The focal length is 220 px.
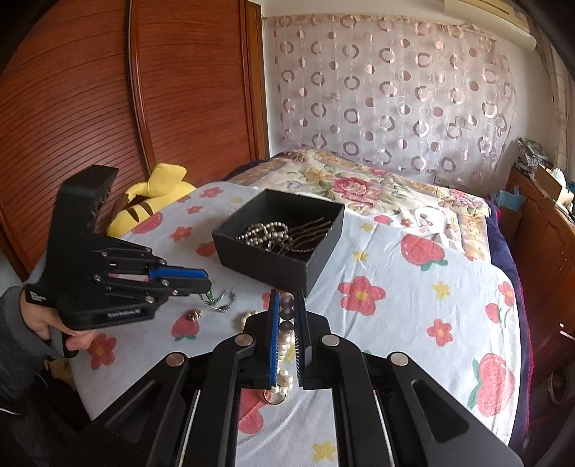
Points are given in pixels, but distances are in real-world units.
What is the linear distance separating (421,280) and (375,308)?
8.3 cm

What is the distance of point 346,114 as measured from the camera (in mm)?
1726

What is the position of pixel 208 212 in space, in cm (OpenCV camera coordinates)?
(-15.0, -5.9, 40.9)

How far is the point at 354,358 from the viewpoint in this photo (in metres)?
0.067

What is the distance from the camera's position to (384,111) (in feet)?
5.027

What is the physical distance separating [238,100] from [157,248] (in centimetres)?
111.2

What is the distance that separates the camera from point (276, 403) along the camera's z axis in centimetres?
15.5

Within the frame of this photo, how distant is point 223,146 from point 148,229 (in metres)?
0.899

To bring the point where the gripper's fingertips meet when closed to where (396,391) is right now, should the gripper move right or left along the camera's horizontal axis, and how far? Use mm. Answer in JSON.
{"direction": "right", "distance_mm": 34}

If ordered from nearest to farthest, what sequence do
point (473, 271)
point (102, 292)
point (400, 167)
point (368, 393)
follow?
point (368, 393), point (102, 292), point (473, 271), point (400, 167)

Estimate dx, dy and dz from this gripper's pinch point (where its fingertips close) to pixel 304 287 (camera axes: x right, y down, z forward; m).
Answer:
(0.018, 0.011, 0.101)

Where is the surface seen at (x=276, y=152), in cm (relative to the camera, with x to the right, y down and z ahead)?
(-11.1, -99.9, 232.8)

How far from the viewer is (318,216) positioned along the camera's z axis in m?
0.312

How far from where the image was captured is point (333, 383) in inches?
2.58

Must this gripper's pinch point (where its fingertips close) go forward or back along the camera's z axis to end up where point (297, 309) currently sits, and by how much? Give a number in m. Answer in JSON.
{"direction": "back", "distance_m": 0.025}

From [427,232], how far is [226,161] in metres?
1.066

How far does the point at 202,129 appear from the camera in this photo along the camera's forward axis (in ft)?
3.115

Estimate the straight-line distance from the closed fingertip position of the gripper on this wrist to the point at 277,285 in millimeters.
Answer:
127

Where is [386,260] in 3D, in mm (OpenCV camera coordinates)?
(138, 25, 284)

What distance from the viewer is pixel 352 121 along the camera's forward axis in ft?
5.718

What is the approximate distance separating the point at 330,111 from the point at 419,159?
0.933m

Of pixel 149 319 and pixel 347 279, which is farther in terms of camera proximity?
pixel 347 279

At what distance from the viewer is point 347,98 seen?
1.628 meters

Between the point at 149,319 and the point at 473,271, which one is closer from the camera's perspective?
the point at 149,319

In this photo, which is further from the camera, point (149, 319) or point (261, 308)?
point (261, 308)

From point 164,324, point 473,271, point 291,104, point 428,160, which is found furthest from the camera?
point 291,104

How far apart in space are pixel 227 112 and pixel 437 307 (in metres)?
1.258
